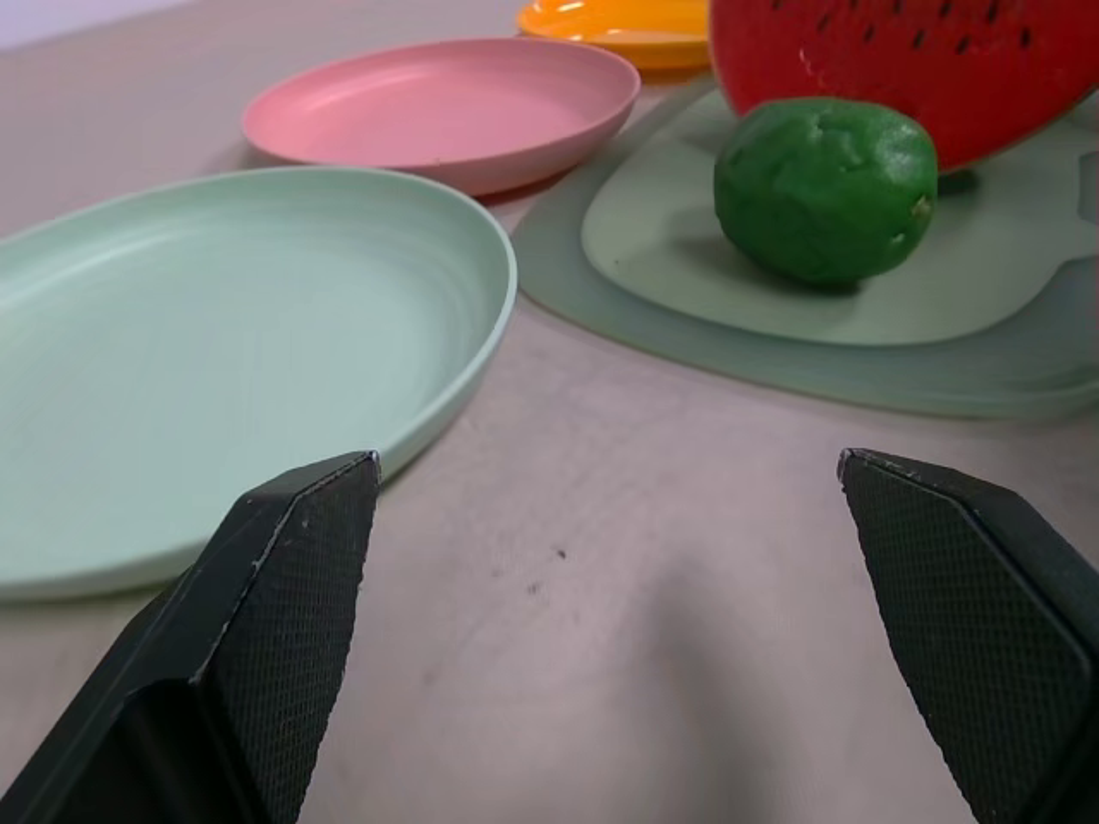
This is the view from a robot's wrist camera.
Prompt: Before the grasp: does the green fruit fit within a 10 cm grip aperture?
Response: yes

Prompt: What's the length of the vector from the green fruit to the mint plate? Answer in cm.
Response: 18.9 cm

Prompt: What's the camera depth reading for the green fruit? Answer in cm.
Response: 18.3 cm

